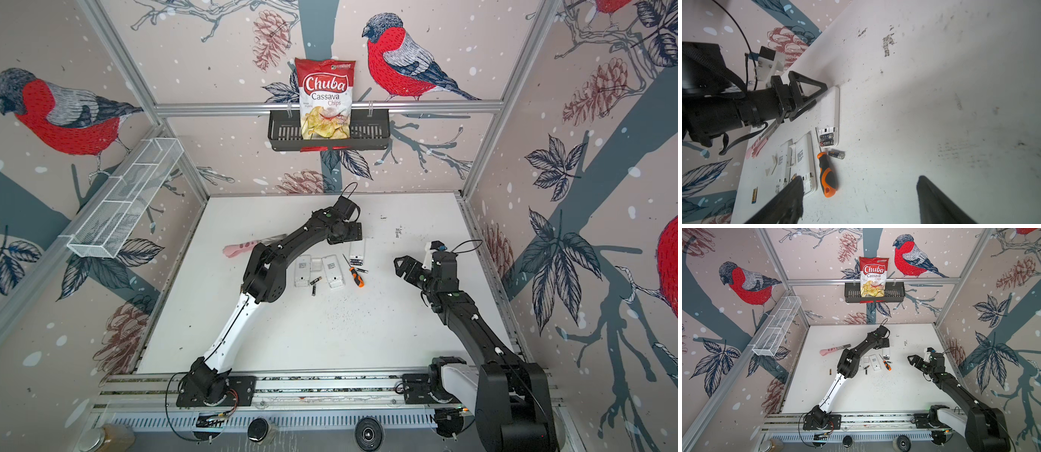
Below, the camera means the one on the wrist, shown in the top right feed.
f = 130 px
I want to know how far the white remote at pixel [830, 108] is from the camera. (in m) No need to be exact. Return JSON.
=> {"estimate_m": 0.29}
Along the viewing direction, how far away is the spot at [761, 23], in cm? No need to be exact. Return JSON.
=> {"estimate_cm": 44}
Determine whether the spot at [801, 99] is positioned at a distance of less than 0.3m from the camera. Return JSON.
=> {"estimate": true}
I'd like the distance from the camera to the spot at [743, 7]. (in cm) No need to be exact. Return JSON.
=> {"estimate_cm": 39}
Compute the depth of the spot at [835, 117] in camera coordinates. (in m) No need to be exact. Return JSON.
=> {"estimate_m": 0.27}
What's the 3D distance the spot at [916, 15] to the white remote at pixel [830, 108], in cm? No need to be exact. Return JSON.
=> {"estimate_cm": 24}
